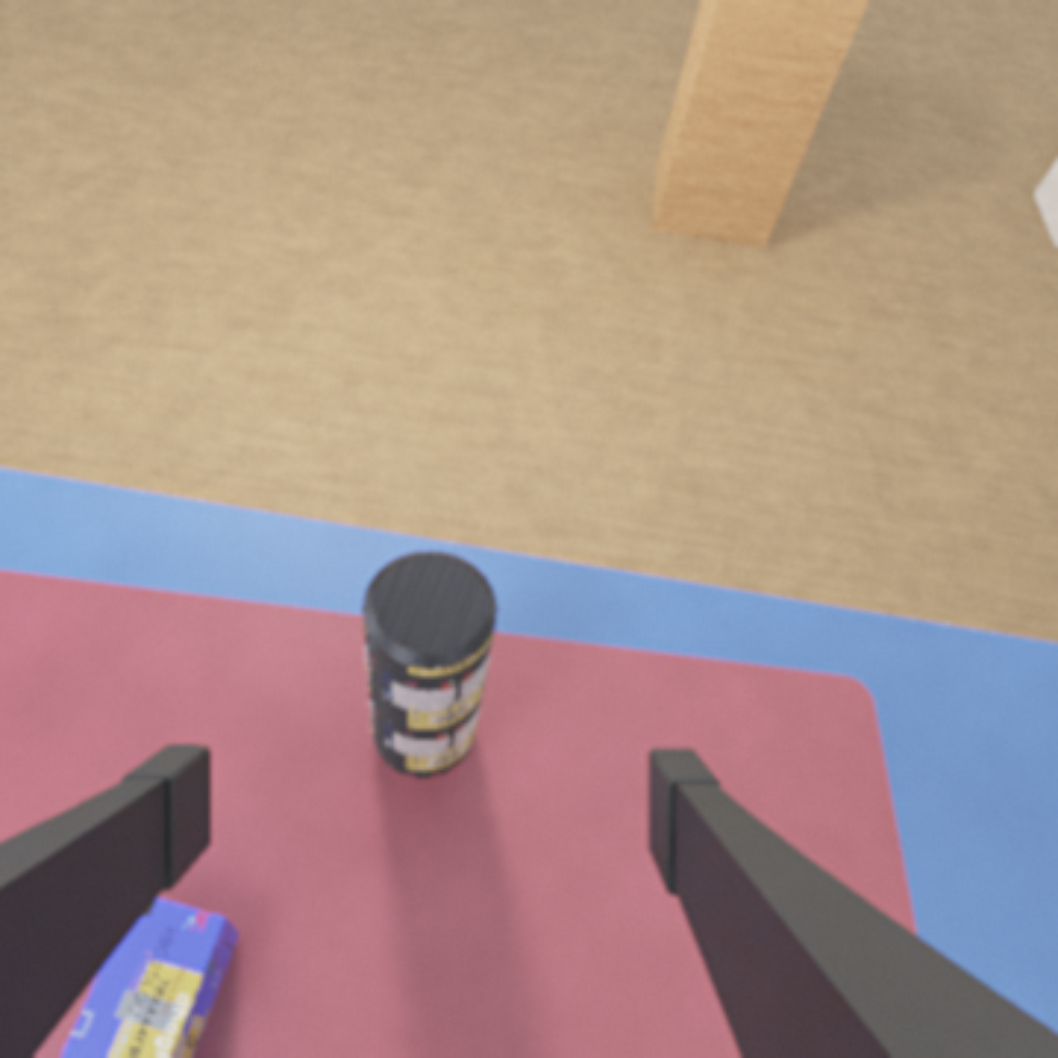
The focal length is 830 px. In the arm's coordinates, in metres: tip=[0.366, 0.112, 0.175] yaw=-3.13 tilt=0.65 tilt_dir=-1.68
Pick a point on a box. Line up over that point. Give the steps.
Box: pixel (157, 985)
Where the gripper would land if lowered straight down: (414, 976)
Offset right in the picture: about -0.100 m
Offset up in the picture: about -0.010 m
Picture right, in the arm's axes = (cos(yaw), sin(yaw)) = (cos(-3.13), sin(-3.13)) = (-1.000, -0.012)
Picture up, in the arm's axes = (-sin(yaw), cos(yaw)) = (0.012, -1.000)
Move = offset right * picture right + offset up * picture up = -0.100 * (-1.000, -0.012) + (-0.010) * (0.012, -1.000) = (0.100, 0.011) m
Target = tip + move = (0.366, 0.112) + (0.100, 0.011) = (0.466, 0.123) m
Length of the move = sqrt(0.100^2 + 0.011^2) = 0.101 m
Lined up before moving (within 0.02 m)? 0.101 >= 0.02, so no
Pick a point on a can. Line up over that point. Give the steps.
Can: pixel (427, 659)
Where the gripper would land if lowered straight down: (414, 976)
Offset right in the picture: about -0.002 m
Offset up in the picture: about 0.089 m
Picture right, in the arm's axes = (cos(yaw), sin(yaw)) = (cos(-3.13), sin(-3.13)) = (-1.000, -0.012)
Picture up, in the arm's axes = (-sin(yaw), cos(yaw)) = (0.012, -1.000)
Move = offset right * picture right + offset up * picture up = -0.002 * (-1.000, -0.012) + 0.089 * (0.012, -1.000) = (0.003, -0.089) m
Target = tip + move = (0.366, 0.112) + (0.003, -0.089) = (0.369, 0.023) m
Length of the move = sqrt(0.003^2 + (-0.089)^2) = 0.089 m
Lined up before moving (within 0.02 m)? 0.089 >= 0.02, so no
